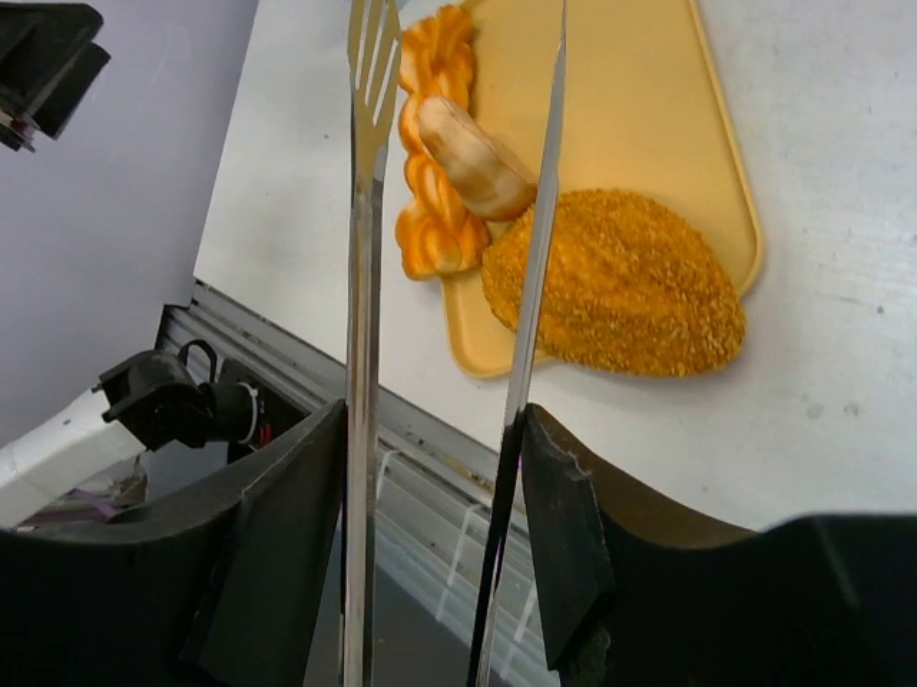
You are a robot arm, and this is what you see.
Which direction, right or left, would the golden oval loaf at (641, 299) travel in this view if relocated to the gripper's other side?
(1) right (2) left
(2) left
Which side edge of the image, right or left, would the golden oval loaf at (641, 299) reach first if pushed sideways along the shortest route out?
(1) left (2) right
(2) right
